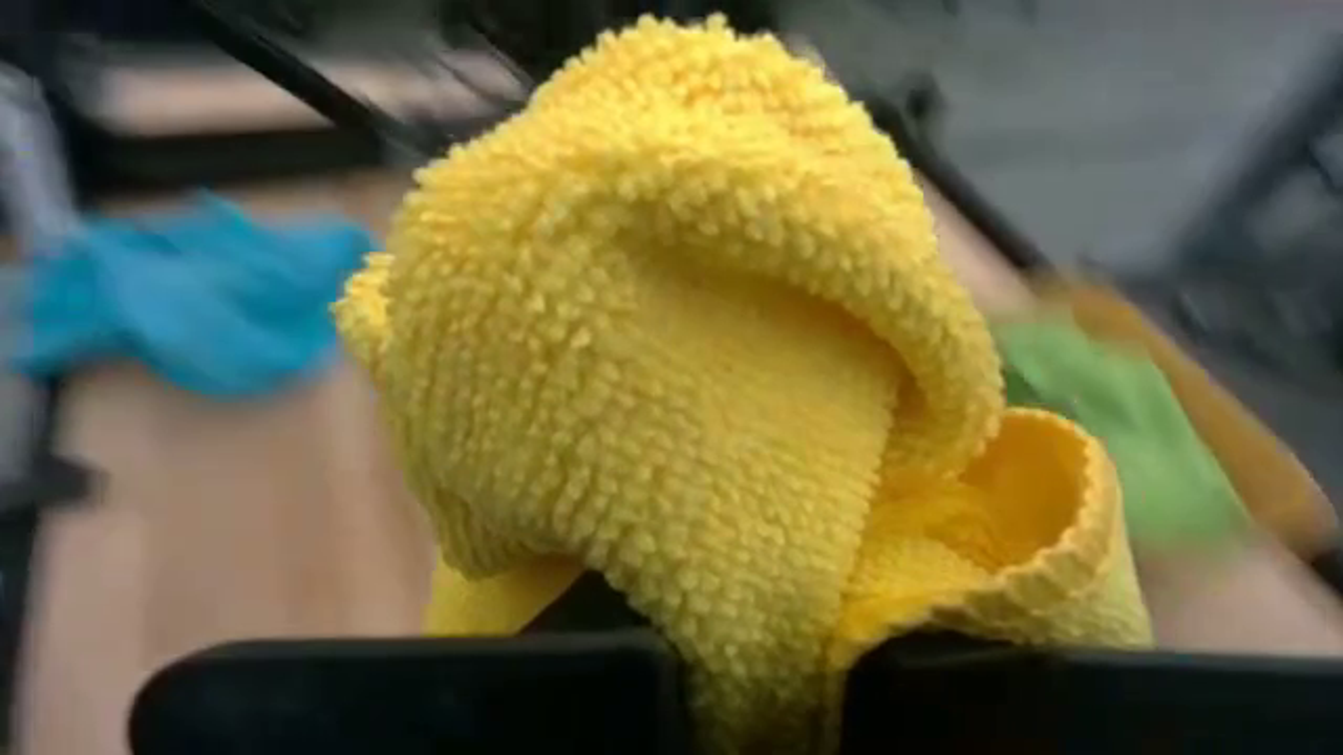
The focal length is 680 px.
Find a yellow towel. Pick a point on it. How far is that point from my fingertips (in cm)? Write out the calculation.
Where the fingertips would meet: pixel (743, 495), depth ≈ 10.9 cm
Yellow towel: pixel (693, 628), depth ≈ 6.2 cm
Ahead = object depth − fingertip depth = 6.2 − 10.9 = -4.7 cm
Right of the fingertips ≈ -0.9 cm
Down from the fingertips ≈ 0.4 cm
Distance = √(ahead² + right² + down²) = √((-4.7)² + (-0.9)² + 0.4²) = 4.8 cm
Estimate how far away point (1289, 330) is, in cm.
186.6
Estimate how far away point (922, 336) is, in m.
0.07
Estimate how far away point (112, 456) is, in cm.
38.5
